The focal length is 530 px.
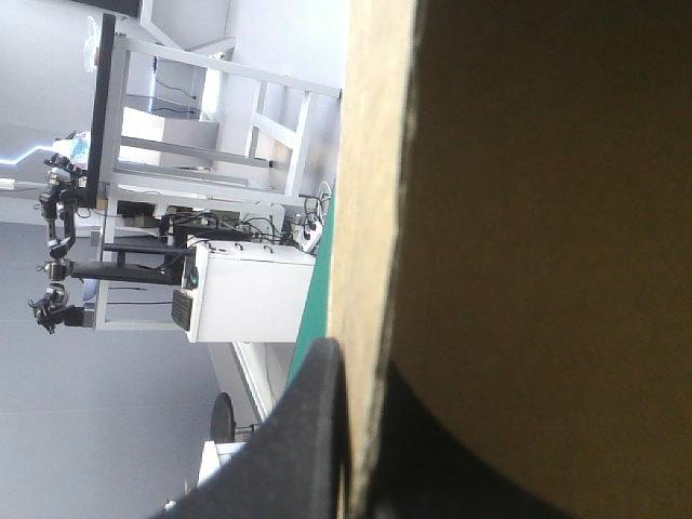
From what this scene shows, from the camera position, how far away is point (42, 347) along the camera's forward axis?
3.122m

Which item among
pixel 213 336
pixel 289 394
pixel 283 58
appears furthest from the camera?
pixel 283 58

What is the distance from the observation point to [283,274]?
2.407 metres

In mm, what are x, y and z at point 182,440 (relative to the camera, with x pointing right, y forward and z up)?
(-834, 2818, -1087)

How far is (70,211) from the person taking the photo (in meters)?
2.435

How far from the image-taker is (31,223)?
436.1cm

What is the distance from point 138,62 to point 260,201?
7.035ft

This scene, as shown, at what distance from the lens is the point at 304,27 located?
295.7 centimetres

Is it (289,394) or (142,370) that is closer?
(289,394)

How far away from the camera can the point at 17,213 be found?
422.5 cm

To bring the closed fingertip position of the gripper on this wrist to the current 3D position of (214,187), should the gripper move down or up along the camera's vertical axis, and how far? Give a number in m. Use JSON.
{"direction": "up", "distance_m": 0.268}

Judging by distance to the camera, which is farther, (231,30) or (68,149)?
(231,30)

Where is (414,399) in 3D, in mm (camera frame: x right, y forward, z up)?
(12, 88, -27)

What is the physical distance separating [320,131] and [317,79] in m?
0.266

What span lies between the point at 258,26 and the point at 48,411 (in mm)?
2644

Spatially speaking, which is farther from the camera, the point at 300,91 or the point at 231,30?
the point at 231,30

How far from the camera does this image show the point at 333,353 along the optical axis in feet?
0.346

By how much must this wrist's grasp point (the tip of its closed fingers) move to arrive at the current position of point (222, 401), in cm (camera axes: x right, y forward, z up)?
(-52.0, 221.2, -70.2)

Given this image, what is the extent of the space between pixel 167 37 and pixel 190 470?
2701mm

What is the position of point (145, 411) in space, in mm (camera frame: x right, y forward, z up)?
(-1061, 2914, -966)

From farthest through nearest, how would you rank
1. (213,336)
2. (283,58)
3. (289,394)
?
(283,58) → (213,336) → (289,394)

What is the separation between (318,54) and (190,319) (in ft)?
4.802

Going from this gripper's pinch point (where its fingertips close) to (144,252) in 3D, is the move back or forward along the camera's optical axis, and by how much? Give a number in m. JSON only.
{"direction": "forward", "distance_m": 2.353}

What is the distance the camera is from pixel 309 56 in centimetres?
284.2

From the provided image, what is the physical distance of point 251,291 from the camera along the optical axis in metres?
2.357

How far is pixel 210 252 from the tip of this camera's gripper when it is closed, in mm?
2240

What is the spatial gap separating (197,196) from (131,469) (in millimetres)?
1367
